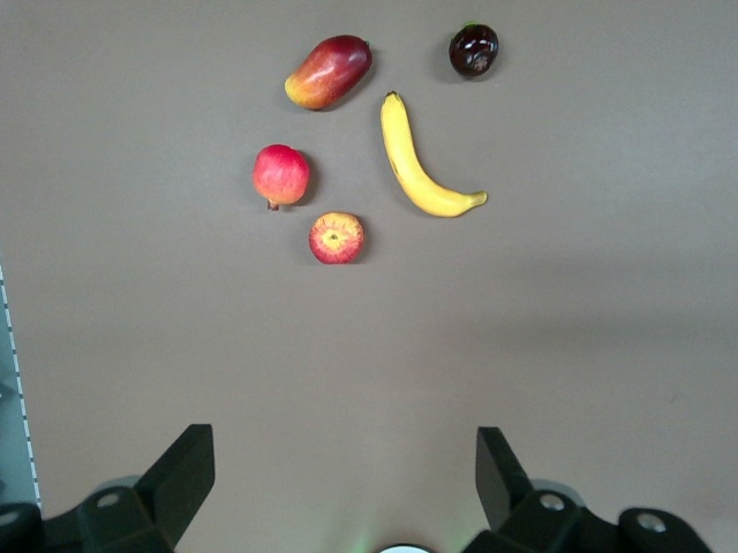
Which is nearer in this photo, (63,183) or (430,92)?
(430,92)

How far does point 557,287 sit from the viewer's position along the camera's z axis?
0.628 m

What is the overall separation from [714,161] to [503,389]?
41.4cm

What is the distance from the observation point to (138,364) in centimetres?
72.4

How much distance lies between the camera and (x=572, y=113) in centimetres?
59.0

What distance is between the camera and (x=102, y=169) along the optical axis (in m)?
0.676

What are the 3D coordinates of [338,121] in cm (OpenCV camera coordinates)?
(-4.8, -22.5, 62.6)

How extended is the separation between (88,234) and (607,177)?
0.771 metres

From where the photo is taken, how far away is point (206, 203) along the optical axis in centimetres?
66.6

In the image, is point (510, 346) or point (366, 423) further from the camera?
point (366, 423)

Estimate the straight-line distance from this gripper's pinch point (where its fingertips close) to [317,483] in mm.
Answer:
622

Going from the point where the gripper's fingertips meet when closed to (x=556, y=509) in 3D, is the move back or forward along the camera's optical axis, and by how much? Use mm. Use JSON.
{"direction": "back", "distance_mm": 63}

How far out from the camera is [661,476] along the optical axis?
2.144 feet

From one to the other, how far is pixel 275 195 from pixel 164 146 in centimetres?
21.2

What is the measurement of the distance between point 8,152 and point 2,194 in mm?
66

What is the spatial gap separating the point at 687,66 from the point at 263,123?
1.853 feet

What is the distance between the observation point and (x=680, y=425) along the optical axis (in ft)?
2.093

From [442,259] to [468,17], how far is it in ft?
1.060

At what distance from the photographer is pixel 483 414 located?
2.198 feet

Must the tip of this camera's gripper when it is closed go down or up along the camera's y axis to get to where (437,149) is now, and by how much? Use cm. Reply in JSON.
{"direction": "up", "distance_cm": 24.5}

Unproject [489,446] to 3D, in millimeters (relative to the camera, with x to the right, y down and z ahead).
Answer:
(35, 50, 135)

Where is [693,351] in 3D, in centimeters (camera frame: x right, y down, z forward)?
(44.9, 9.9, 62.0)

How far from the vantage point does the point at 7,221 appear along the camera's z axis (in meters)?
0.709

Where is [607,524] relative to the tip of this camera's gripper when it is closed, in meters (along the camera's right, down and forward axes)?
(0.065, -0.005, -0.060)
